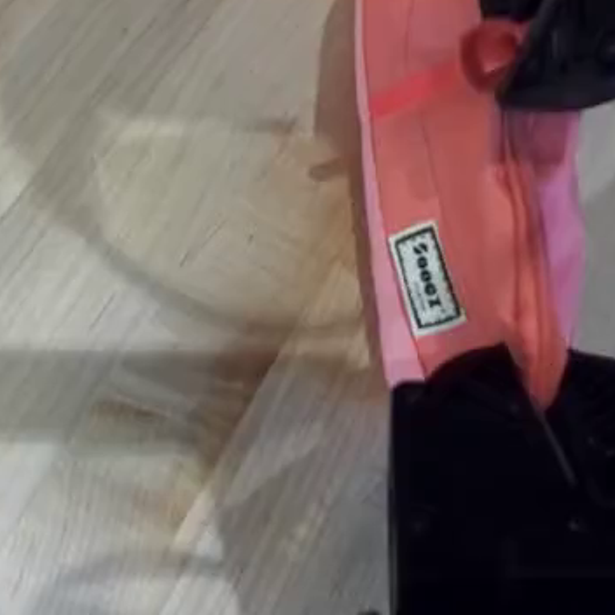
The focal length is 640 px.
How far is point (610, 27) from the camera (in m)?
0.122
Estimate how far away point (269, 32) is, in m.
0.264
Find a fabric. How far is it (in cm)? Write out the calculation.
Position in the image: (462, 248)
Endpoints: (364, 201), (577, 191)
Span in the image = √((577 − 364)² + (201 − 191)²) = 213 px
Real span ≈ 6.7 cm
Distance = focal length × real span / span in the image = 640 × 6.7 / 213 = 20.1 cm
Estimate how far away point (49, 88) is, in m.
0.232
